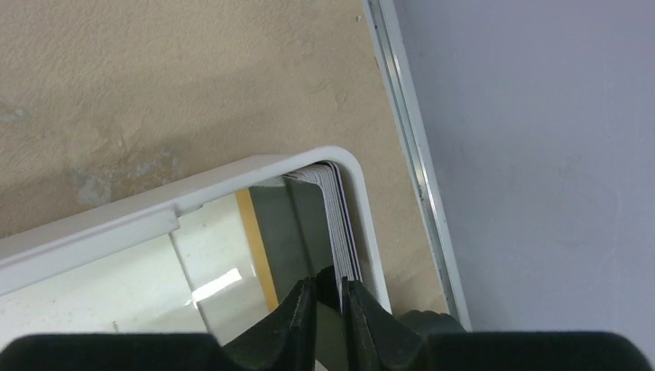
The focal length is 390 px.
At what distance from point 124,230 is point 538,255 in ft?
0.818

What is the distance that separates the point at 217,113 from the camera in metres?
0.181

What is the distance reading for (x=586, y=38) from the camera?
177 millimetres

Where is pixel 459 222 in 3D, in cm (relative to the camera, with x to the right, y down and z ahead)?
(10.3, 2.9, 30.2)

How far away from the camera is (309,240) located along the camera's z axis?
15.8 cm

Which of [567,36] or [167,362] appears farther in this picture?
[567,36]

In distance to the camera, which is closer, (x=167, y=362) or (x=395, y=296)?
(x=167, y=362)

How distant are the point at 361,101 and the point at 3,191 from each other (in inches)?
6.49

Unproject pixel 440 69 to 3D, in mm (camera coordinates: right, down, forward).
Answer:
(73, -75, 254)

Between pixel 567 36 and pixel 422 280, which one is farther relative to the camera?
pixel 422 280

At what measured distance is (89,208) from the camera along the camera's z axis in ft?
0.527

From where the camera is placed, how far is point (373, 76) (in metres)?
0.222

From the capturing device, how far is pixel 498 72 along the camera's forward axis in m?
0.222

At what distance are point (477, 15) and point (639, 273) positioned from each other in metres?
0.167

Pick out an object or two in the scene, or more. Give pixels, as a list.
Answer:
- white tray (216, 190)

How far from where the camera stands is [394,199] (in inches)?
9.44

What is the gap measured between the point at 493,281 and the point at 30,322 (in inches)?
11.29

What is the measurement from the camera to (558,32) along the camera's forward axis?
18.6 centimetres
